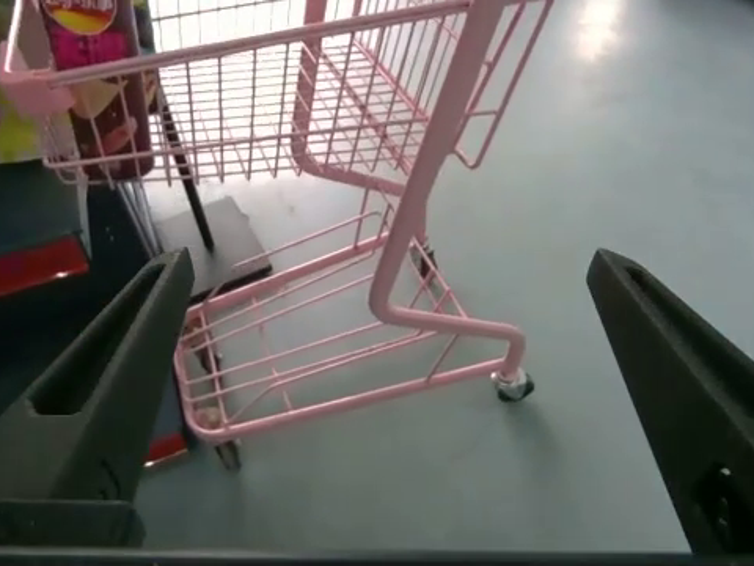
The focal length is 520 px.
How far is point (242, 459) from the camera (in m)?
0.942
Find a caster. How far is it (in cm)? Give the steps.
Location: (516, 382)
Edges: (495, 388), (534, 384)
Span in pixels = √((534 − 495)² + (388 − 384)²) = 39 px
Real span ≈ 7.4 cm
Depth = focal length × real span / span in pixels = 520 × 7.4 / 39 = 98.7 cm
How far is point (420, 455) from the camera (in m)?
0.947
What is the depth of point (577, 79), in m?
1.790
